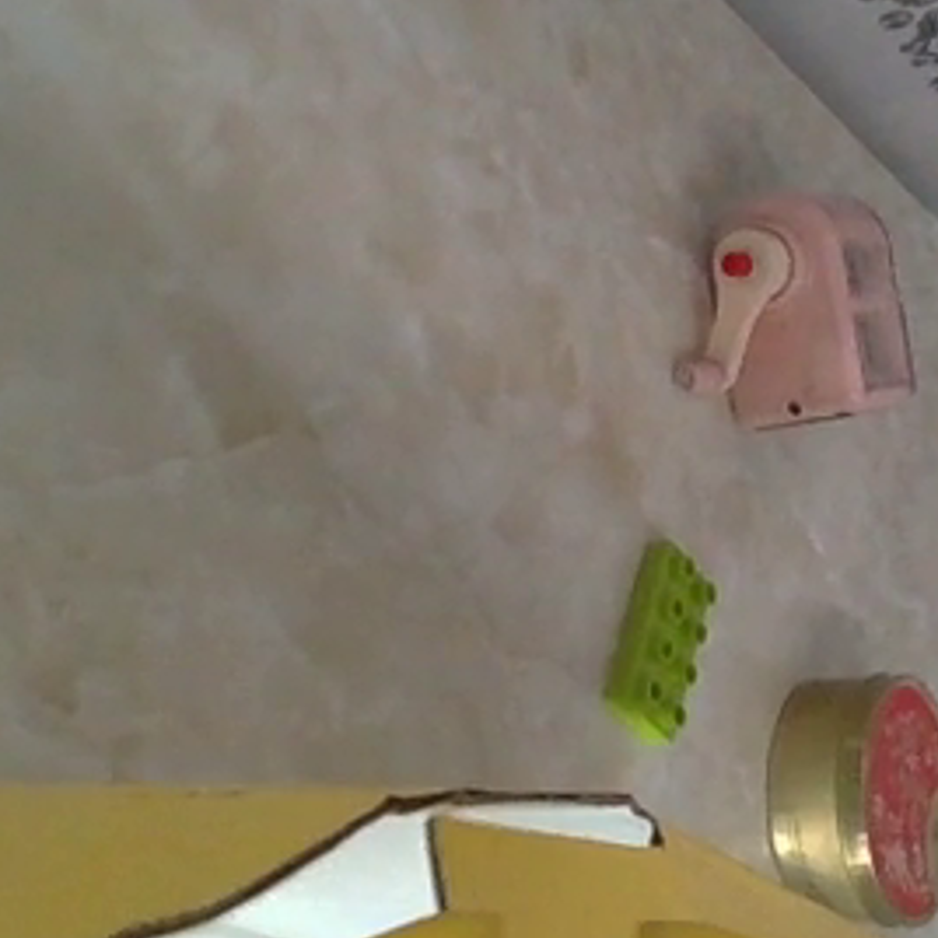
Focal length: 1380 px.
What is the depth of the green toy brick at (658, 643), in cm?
48.0
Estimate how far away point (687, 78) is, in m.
0.546
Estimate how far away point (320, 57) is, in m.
0.376
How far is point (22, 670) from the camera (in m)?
0.283
